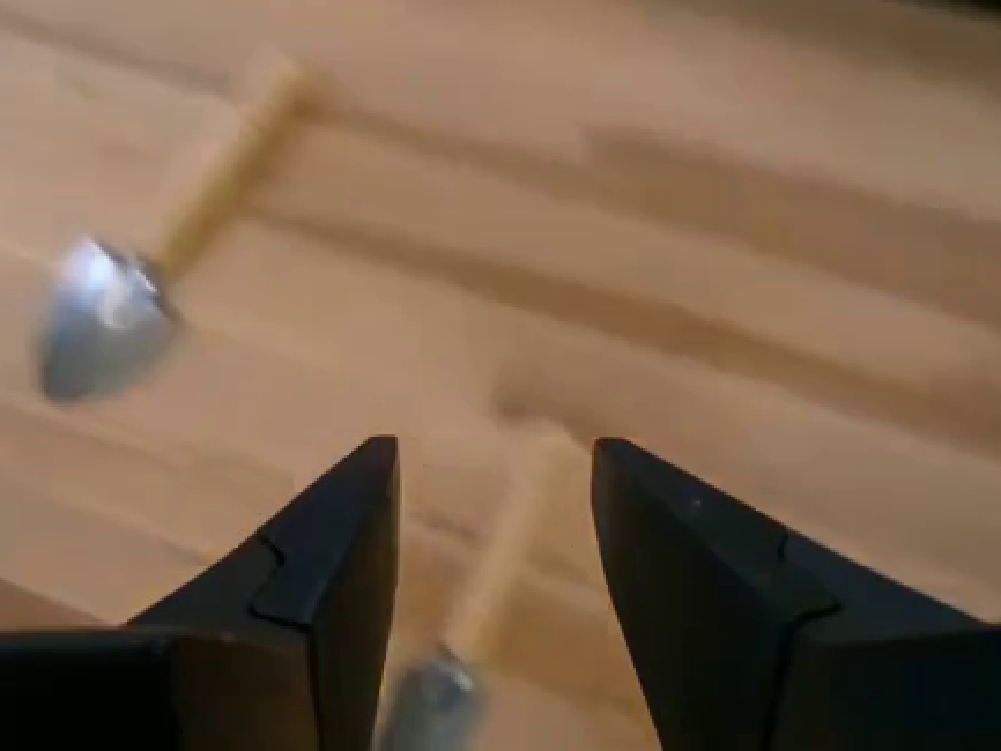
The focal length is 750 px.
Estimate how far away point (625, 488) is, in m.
0.091
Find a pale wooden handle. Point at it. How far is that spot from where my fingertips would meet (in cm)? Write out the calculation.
Where the fingertips would meet: pixel (511, 462), depth ≈ 10.9 cm
Pale wooden handle: pixel (216, 174), depth ≈ 29.3 cm
Ahead = object depth - fingertip depth = 29.3 - 10.9 = 18.4 cm
Right of the fingertips ≈ -9.7 cm
Down from the fingertips ≈ -8.1 cm
Total distance = √(ahead² + right² + down²) = √(18.4² + (-9.7)² + (-8.1)²) = 22.3 cm
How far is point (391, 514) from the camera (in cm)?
9.3
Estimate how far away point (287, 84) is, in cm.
28.6
